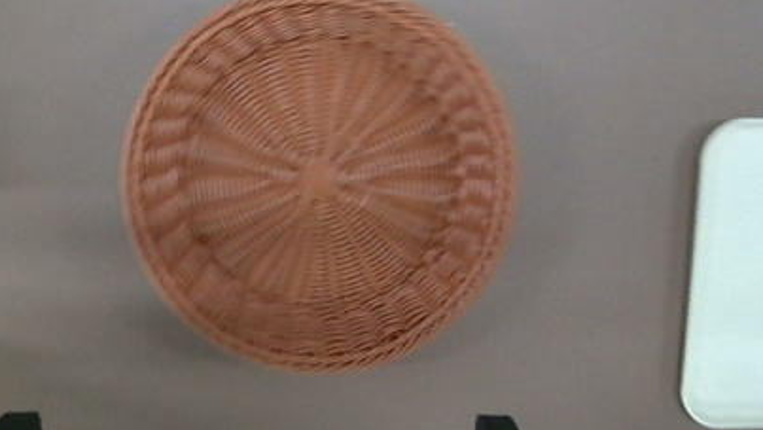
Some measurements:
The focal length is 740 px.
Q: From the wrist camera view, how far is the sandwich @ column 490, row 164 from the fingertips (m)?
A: Not in the image
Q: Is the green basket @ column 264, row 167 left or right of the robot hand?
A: Not in view
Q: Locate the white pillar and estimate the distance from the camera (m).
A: White pillar not visible
